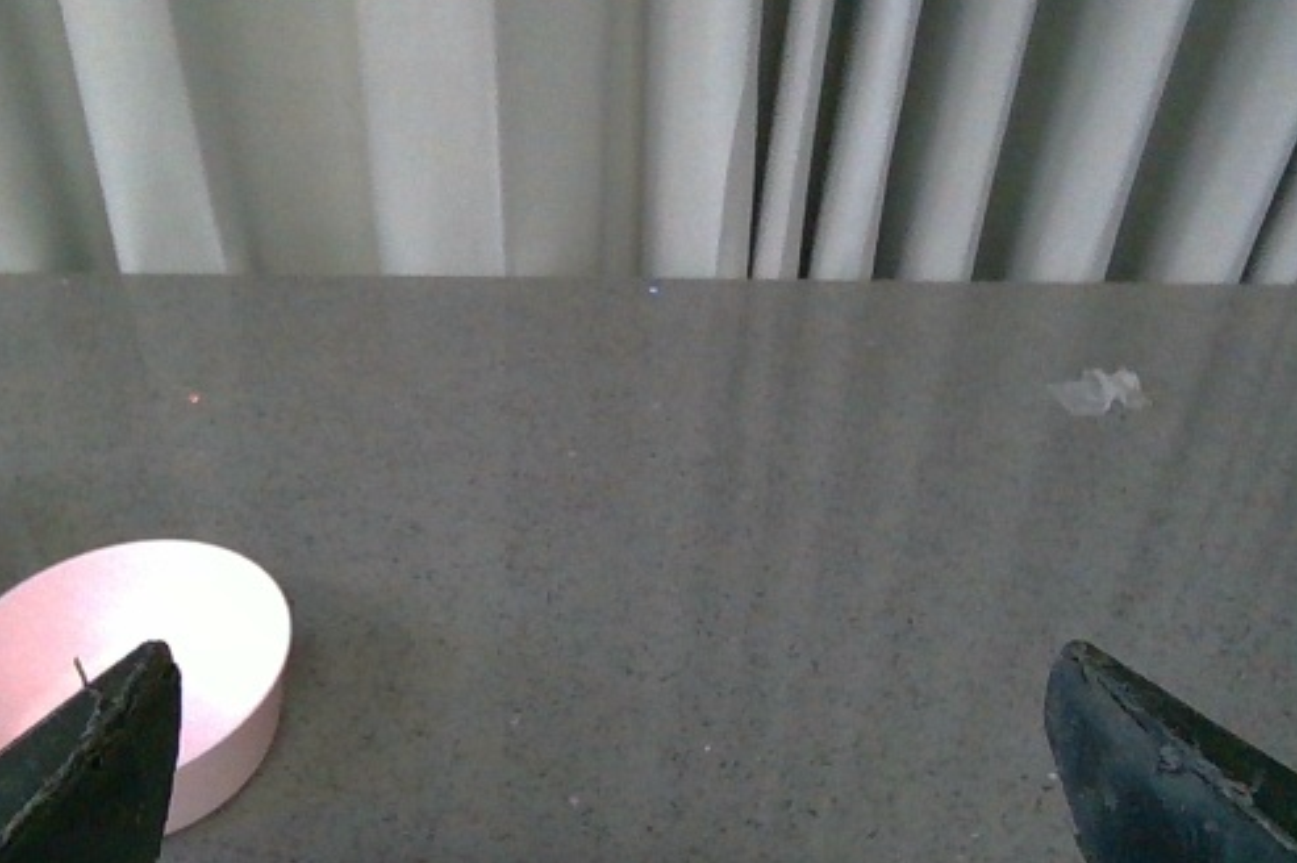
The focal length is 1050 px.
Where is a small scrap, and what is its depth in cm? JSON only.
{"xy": [1098, 393], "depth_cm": 58.9}
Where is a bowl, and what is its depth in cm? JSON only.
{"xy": [224, 627], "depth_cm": 40.7}
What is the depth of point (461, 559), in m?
0.469
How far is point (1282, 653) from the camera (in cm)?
41.5
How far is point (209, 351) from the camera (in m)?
0.642
